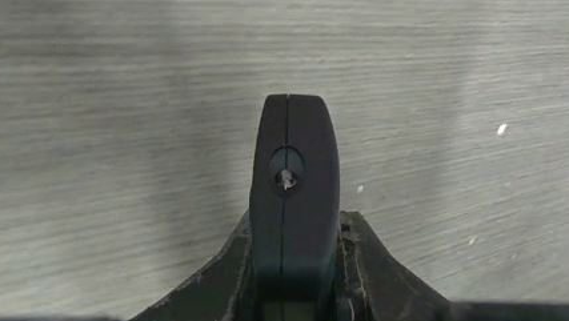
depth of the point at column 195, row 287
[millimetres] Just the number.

94

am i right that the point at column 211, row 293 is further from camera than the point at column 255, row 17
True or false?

False

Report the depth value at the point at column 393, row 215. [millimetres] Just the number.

239

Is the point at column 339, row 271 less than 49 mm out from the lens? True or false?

False

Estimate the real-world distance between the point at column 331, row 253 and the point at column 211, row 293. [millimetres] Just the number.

20

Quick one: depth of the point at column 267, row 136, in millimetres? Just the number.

92

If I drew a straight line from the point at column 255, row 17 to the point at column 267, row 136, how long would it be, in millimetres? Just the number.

81

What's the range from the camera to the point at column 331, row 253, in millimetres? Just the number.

86

